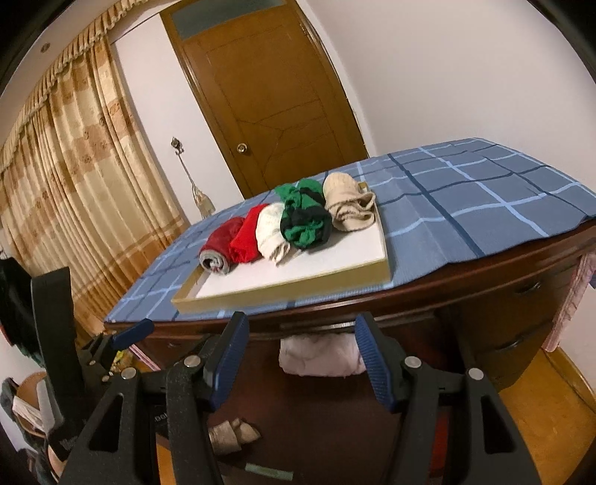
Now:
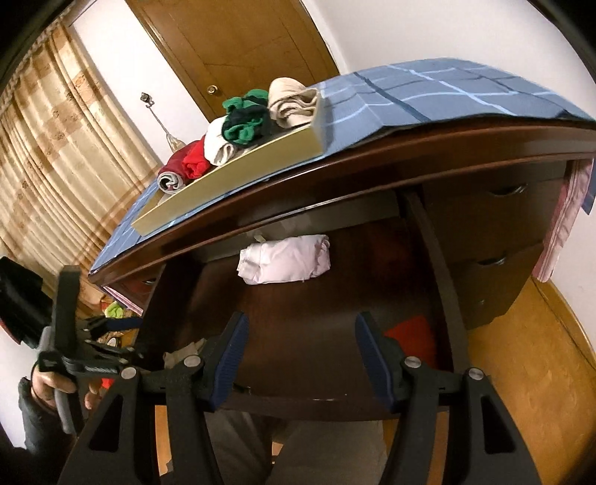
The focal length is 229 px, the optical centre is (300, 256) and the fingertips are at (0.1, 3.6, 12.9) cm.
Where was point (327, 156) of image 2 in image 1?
[395, 286]
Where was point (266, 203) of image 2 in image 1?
[326, 316]
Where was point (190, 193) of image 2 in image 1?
[250, 295]
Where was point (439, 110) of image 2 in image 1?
[489, 238]
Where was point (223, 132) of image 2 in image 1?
[283, 230]
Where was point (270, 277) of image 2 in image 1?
[313, 371]
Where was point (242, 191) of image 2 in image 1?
[308, 305]
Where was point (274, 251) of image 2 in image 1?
[316, 346]
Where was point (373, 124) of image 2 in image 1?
[435, 255]
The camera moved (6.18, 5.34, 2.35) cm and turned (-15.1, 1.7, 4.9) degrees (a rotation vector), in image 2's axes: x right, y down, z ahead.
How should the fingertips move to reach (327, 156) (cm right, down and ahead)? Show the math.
Match in image 1: (395, 286)
Lens distortion: too large to triangulate
Depth ≈ 19.0 cm
Right of the camera ≈ 2.4 cm
Down from the camera ≈ -8.9 cm
Offset = (right, down, depth) − fingertips = (2.4, -8.9, 19.0) − (0.1, 3.6, 12.9) = (2.3, -12.5, 6.1) cm
Would the fingertips close on that exact spot? no
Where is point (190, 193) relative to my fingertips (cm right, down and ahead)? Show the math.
Match in image 1: (250, 295)
Lens distortion: too large to triangulate
Depth ≈ 23.6 cm
Right of the camera ≈ -12.7 cm
Down from the camera ≈ -7.3 cm
Offset = (right, down, depth) − fingertips = (-12.7, -7.3, 23.6) − (0.1, 3.6, 12.9) = (-12.8, -10.9, 10.7) cm
Would the fingertips close on that exact spot? no
